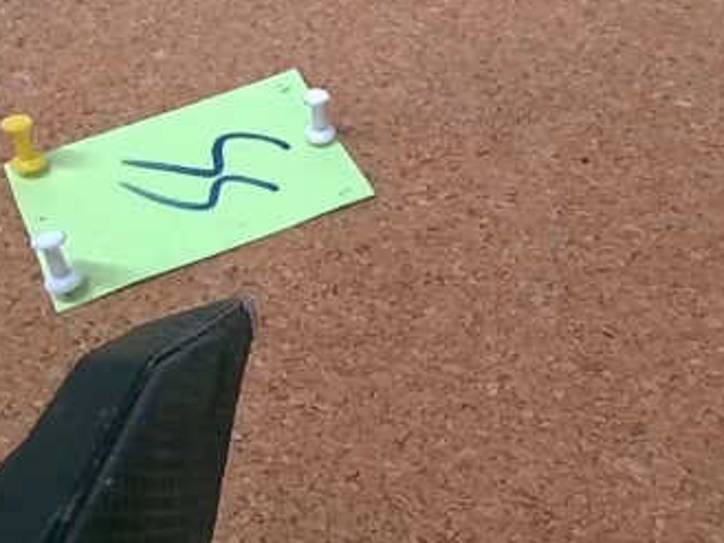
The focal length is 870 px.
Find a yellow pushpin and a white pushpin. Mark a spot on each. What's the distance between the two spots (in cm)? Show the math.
Yellow pushpin: pixel (27, 163), depth ≈ 20.6 cm
White pushpin: pixel (62, 280), depth ≈ 18.1 cm
Gap in the image plane ≈ 3.3 cm
Depth gap = 20.6 - 18.1 = 2.5 cm
Straight-line distance = √(gap in the image plane² + depth gap²) = √(3.3² + 2.5²) = 4.1 cm
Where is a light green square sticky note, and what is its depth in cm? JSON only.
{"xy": [155, 196], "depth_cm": 20.4}
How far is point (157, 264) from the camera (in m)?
0.190
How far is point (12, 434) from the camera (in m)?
0.163
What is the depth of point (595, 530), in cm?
15.4
